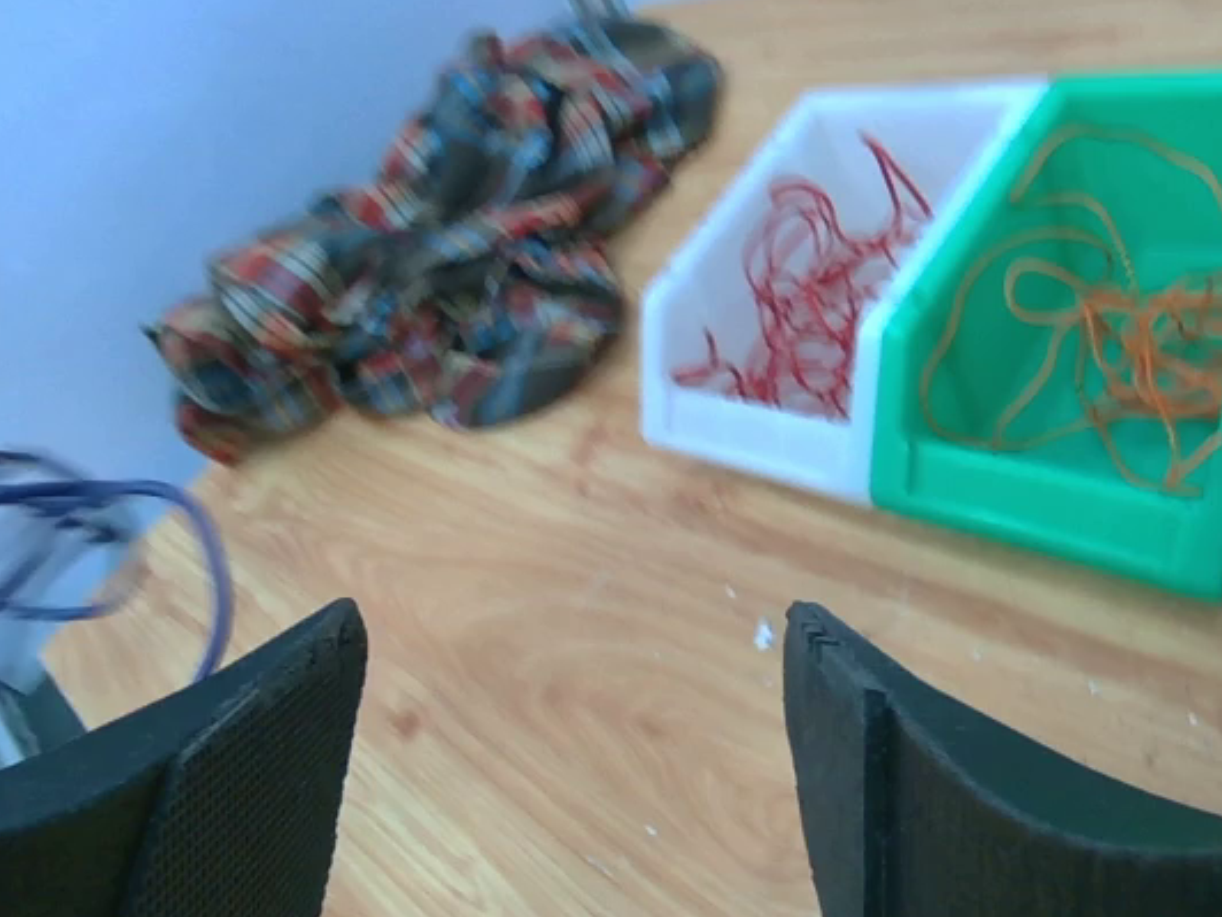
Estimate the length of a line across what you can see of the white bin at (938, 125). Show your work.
Real span ≈ 18.7 cm
Edges: (727, 466), (889, 88)
Span in pixels = √((889 - 727)² + (466 - 88)²) = 411 px
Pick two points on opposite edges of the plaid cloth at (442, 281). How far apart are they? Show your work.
Real span ≈ 42.9 cm
Edges: (233, 461), (706, 56)
Span in pixels = √((706 - 233)² + (461 - 56)²) = 623 px
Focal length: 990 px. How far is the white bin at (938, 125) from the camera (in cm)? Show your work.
Distance from the camera = focal length × real span / span in pixels = 990 × 18.7 / 411 = 45.0 cm
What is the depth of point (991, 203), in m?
0.360
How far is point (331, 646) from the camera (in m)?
0.129
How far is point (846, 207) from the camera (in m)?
0.467
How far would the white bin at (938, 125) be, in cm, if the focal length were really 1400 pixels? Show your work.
Distance from the camera = focal length × real span / span in pixels = 1400 × 18.7 / 411 = 63.7 cm
